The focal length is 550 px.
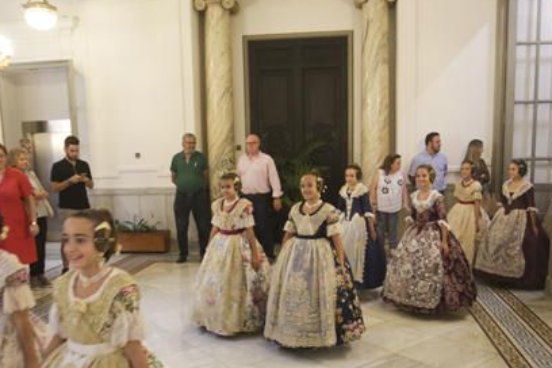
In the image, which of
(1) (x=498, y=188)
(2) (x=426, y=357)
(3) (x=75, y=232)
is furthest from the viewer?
(1) (x=498, y=188)

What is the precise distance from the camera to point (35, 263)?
6.23m

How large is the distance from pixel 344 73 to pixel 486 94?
2.10 m

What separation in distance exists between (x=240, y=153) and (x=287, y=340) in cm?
487

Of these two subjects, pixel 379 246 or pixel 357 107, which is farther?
pixel 357 107

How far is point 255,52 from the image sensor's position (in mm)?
8776

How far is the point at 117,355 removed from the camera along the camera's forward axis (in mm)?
1863

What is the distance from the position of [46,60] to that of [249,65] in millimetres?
3057

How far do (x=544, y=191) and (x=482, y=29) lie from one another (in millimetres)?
2446

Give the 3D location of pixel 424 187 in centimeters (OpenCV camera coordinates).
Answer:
(135, 4, 497)

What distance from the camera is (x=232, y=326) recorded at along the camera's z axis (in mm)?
4367

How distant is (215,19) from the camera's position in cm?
830

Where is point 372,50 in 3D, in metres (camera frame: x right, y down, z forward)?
(1.36, -1.83, 7.93)

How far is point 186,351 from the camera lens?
4.14 meters

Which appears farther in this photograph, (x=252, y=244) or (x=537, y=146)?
(x=537, y=146)

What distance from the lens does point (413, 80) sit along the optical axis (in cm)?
788

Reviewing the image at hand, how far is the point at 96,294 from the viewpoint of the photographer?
1.86 meters

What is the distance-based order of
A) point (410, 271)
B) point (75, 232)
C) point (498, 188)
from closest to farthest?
point (75, 232) → point (410, 271) → point (498, 188)

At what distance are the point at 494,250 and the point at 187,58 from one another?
5.08m

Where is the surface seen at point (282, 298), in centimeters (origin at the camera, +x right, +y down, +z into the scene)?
(5, 86, 402)

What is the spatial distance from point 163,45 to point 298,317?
566 cm

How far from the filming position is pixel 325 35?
853cm
